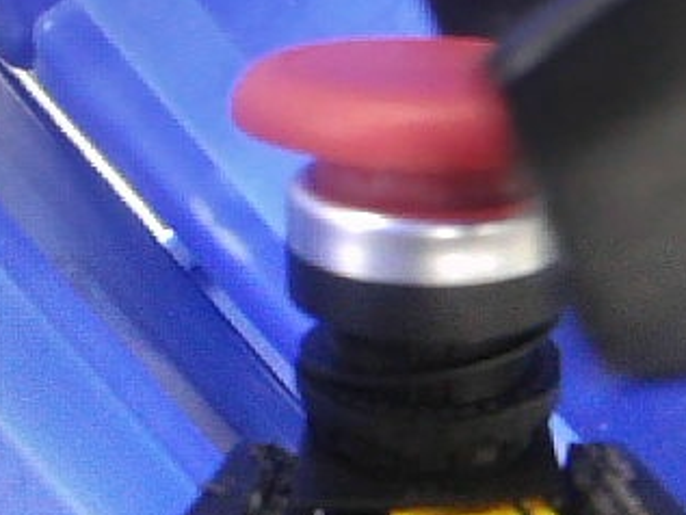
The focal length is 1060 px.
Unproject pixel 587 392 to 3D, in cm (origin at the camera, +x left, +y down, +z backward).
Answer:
(-8.1, 4.5, -34.7)

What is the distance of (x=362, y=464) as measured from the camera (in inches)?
4.17

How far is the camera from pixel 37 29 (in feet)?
0.64

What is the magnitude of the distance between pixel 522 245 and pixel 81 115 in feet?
0.41

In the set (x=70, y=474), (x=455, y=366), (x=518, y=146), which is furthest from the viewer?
(x=70, y=474)

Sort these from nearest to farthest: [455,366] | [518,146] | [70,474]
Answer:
[518,146]
[455,366]
[70,474]

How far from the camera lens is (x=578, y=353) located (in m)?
0.35

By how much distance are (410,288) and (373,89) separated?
18 mm

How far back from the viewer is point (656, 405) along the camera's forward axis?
0.35 meters

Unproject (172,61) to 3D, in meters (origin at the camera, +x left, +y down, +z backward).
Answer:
(0.029, -0.033, -0.185)

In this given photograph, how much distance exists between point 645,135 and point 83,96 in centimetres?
14.2

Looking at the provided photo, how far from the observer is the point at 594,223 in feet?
0.26

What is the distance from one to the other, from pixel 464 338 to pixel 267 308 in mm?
101

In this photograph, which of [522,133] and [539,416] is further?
[539,416]

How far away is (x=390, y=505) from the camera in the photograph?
0.10 meters

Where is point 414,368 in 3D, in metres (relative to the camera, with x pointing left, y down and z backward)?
(-0.007, 0.011, -0.101)

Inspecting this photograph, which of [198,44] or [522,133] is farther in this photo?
[198,44]

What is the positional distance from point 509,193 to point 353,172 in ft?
0.05

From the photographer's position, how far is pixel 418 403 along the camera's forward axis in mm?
102

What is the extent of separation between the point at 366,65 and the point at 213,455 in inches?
4.18

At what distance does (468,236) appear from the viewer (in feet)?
0.31

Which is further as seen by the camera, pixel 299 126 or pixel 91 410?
pixel 91 410

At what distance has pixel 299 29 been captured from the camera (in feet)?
1.14
